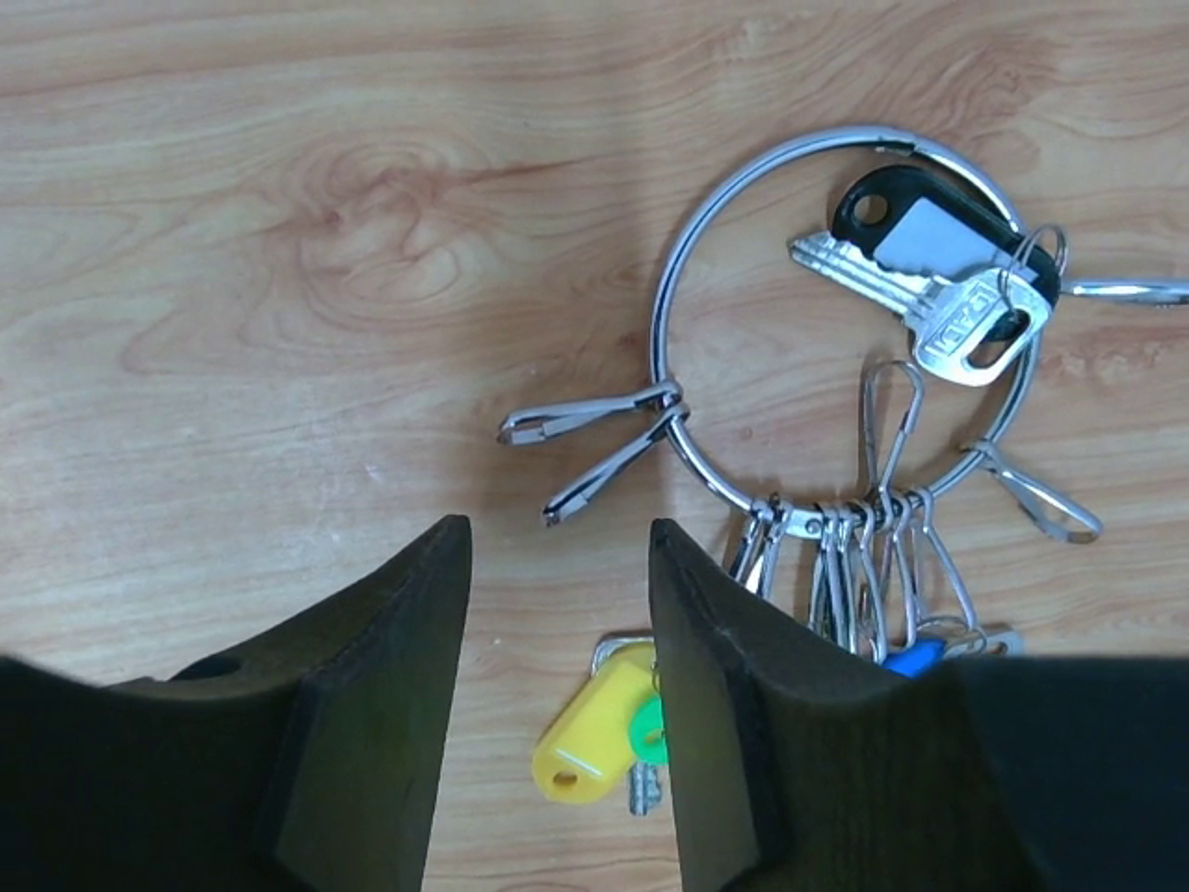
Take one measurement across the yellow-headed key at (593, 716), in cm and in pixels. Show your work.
True size ≈ 1.8 cm
Edges: (574, 700), (630, 746)
Size in pixels = √((630 - 574)² + (746 - 700)²) = 72 px
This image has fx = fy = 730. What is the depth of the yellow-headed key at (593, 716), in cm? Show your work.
Distance from the camera = focal length · true size / size in pixels = 730 · 1.8 / 72 = 18.2 cm
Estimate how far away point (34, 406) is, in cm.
14.7
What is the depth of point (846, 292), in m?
0.15
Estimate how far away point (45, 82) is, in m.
0.13
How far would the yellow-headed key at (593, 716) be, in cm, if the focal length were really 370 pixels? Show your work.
Distance from the camera = focal length · true size / size in pixels = 370 · 1.8 / 72 = 9.2 cm
